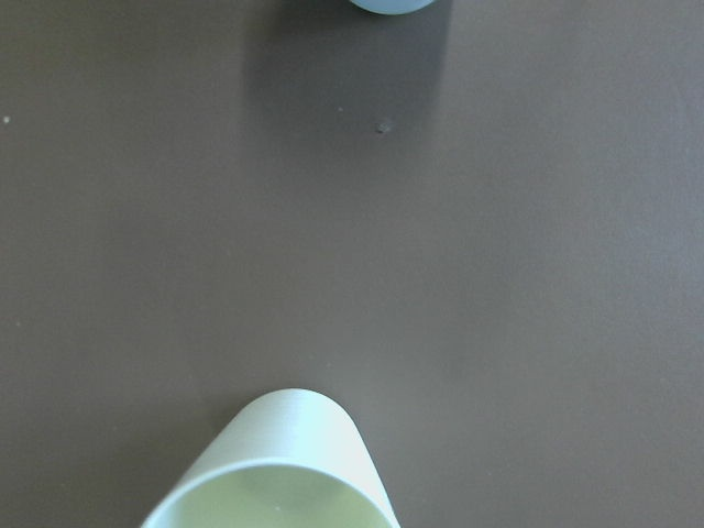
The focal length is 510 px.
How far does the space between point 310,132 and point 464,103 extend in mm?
63

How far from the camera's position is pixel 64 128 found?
0.20 metres

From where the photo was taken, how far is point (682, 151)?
21.2 centimetres

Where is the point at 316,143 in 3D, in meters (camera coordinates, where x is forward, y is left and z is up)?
(0.205, 0.015, 0.048)

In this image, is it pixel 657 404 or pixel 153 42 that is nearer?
pixel 153 42

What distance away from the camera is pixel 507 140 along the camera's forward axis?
0.21 meters

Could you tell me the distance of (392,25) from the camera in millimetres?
202

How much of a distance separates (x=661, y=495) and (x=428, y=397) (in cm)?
11.6

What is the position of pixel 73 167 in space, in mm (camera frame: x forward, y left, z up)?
(202, 111, 38)

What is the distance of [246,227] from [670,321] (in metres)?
0.18

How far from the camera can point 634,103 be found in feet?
0.69

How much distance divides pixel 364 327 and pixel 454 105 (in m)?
0.10

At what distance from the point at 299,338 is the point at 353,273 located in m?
0.04

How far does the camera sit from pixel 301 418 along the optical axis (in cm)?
17.4

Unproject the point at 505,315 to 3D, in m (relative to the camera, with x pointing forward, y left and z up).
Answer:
(0.215, -0.064, -0.022)

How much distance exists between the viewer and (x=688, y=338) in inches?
8.65

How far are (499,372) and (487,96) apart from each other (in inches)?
4.54

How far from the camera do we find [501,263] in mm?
213

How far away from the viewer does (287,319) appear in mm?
211

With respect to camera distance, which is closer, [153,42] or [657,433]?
[153,42]
